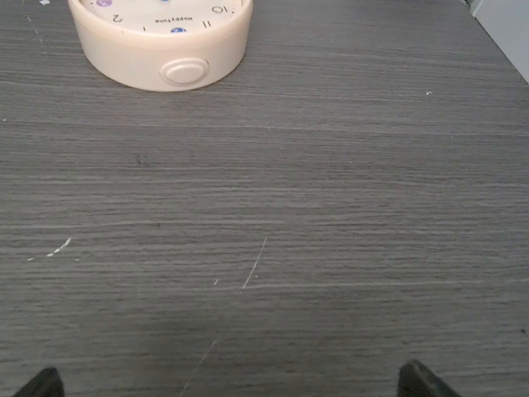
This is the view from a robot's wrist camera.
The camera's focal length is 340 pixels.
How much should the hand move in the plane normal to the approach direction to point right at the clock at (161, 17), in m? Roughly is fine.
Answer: left by 0.05, then up by 0.07
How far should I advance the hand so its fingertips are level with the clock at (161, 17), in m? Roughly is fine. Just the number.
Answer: 0.19
